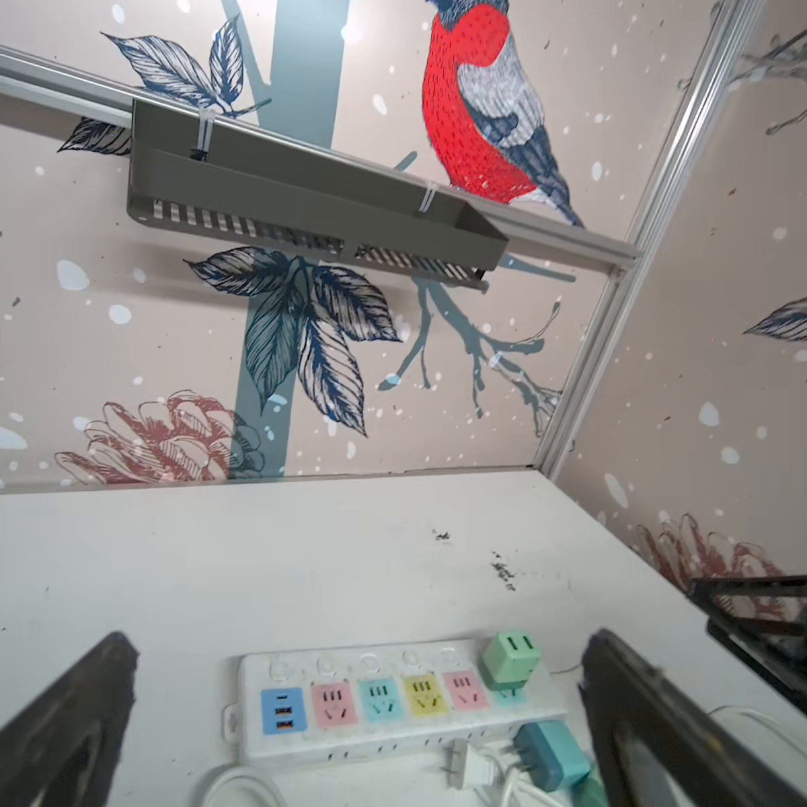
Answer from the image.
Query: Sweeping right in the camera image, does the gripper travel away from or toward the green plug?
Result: Toward
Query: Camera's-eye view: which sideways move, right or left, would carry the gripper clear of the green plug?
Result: Left
